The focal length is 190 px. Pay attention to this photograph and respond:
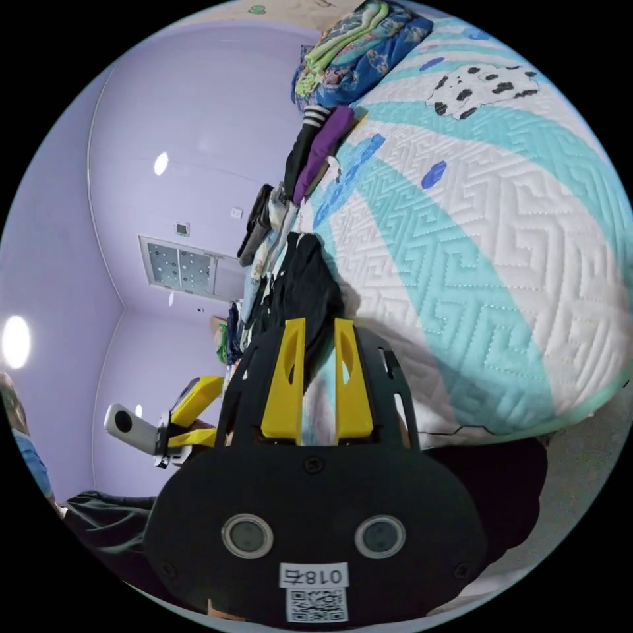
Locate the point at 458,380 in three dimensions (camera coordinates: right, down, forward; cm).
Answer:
(6.9, 2.8, 7.5)

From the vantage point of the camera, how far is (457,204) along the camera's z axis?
0.275 feet

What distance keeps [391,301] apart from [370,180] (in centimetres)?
17.2

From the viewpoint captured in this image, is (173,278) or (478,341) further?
(173,278)

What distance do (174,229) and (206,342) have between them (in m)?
1.593

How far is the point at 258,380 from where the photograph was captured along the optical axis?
77 millimetres

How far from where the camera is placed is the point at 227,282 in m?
1.842

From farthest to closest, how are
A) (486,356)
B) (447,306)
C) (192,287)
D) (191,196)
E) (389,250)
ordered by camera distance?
1. (192,287)
2. (191,196)
3. (389,250)
4. (447,306)
5. (486,356)

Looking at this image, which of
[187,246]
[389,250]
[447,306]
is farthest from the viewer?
[187,246]

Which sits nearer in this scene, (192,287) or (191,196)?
(191,196)

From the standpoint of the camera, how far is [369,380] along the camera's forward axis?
7.8cm

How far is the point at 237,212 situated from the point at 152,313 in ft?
6.944

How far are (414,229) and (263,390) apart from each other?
0.142m

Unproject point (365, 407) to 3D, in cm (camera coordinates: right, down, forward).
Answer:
(1.8, 3.3, 6.8)

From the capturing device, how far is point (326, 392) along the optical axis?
0.186 metres

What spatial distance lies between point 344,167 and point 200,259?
5.788 feet

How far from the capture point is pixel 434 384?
0.285ft

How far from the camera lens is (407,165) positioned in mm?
135

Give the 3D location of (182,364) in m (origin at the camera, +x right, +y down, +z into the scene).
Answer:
(-1.781, 0.536, 2.033)

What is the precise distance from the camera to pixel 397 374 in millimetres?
81

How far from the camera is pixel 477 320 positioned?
71 mm

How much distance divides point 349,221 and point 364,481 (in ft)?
0.803
